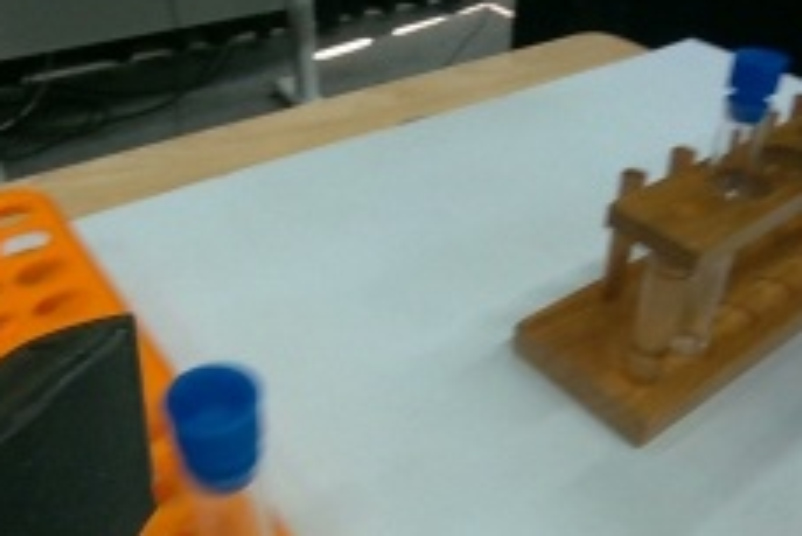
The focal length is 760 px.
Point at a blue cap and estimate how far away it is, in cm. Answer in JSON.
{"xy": [211, 394], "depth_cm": 12.9}
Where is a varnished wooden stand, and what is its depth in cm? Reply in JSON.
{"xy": [751, 292], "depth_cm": 32.5}
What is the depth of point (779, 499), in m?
0.259
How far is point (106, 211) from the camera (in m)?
0.383
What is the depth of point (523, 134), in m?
0.467
